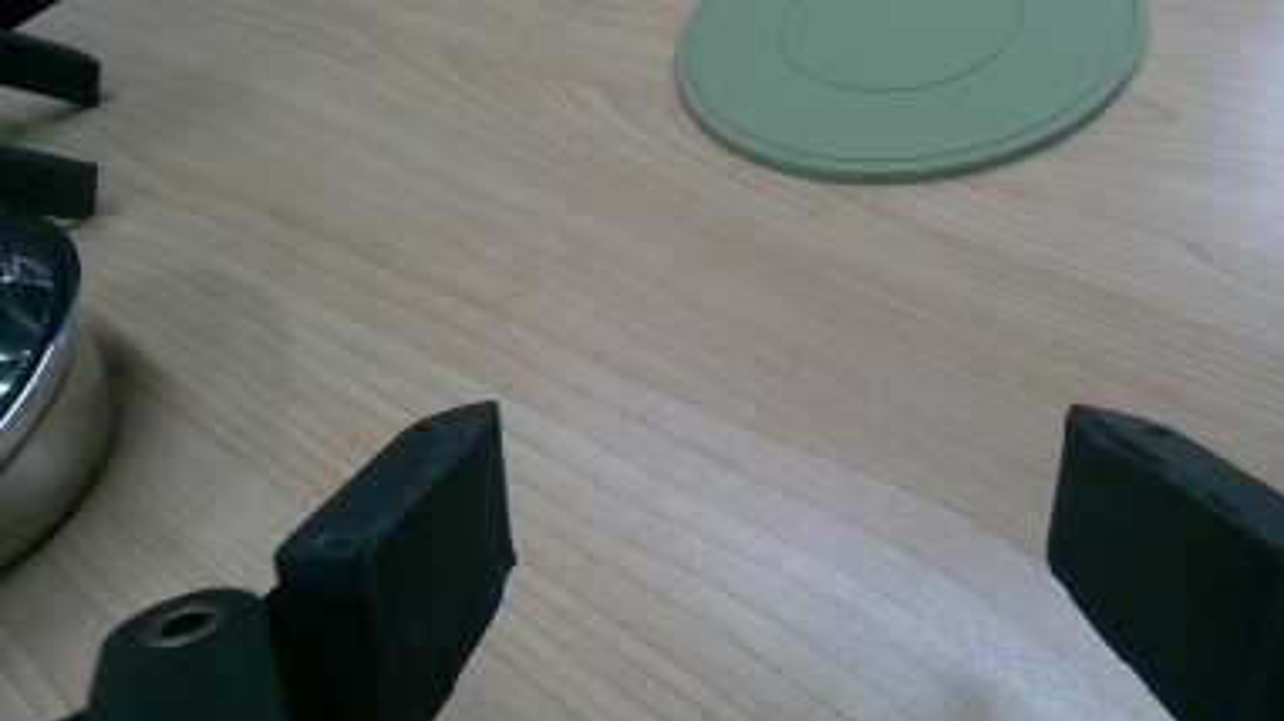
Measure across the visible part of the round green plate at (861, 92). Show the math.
Real size: about 14.0 cm
Edge pixels: (682, 90), (1117, 90)
Size in the image = 1117 - 682 = 435 px
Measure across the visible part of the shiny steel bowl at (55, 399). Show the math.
Real size: about 8.4 cm
Edge pixels: (57, 230), (57, 527)
Size in the image = 527 - 230 = 297 px
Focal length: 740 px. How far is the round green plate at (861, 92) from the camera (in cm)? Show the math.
Depth = focal length * real size / size in the image = 740 * 14.0 / 435 = 23.8 cm
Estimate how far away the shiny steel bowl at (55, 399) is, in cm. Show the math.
Depth = focal length * real size / size in the image = 740 * 8.4 / 297 = 20.9 cm
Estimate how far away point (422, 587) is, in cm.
7.2
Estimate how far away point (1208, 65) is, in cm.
22.5
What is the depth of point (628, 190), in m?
0.24
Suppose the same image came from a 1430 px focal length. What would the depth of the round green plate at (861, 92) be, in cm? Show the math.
Depth = focal length * real size / size in the image = 1430 * 14.0 / 435 = 46.0 cm
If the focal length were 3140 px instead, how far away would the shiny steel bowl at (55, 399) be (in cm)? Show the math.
Depth = focal length * real size / size in the image = 3140 * 8.4 / 297 = 88.8 cm
